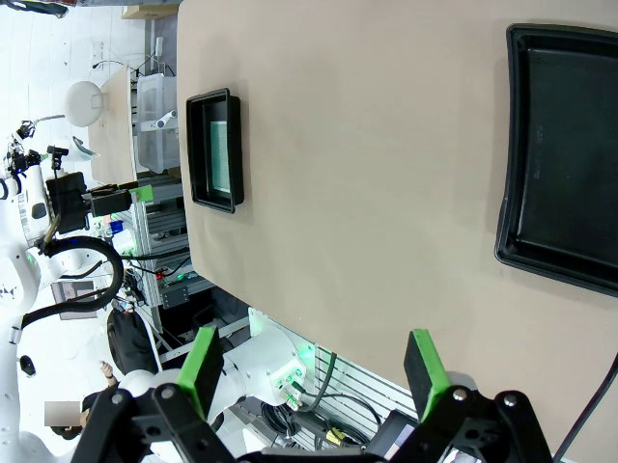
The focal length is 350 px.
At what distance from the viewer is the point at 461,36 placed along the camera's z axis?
0.247m

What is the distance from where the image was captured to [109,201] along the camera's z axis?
0.448 metres

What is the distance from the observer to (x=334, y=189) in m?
0.399

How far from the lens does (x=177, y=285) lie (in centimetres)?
181.1

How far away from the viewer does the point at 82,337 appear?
2427mm

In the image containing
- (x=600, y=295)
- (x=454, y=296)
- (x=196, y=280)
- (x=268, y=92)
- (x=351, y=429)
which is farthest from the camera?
(x=196, y=280)

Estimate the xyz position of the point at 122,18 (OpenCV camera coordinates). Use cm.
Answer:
(-173.7, -206.4, 239.2)

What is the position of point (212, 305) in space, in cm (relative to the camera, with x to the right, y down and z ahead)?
(-78.3, 52.5, 270.5)

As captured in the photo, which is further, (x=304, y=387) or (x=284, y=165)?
(x=304, y=387)

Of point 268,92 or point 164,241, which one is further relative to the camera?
point 164,241

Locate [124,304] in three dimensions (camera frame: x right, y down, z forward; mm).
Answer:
(-1061, 364, 1764)

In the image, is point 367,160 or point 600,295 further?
point 367,160

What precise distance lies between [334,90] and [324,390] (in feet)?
1.852

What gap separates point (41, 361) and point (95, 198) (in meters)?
2.819

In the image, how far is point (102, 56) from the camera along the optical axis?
7.853ft

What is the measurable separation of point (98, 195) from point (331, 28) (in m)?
0.407

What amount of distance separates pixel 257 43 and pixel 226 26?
0.097 metres

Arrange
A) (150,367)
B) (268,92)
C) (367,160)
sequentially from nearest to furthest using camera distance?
(367,160) → (268,92) → (150,367)

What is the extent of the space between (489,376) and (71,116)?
194.2 cm

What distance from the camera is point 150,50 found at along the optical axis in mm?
2700

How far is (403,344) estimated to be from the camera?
37.9cm

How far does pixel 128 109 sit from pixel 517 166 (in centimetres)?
151.6

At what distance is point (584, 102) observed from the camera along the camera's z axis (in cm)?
18.8
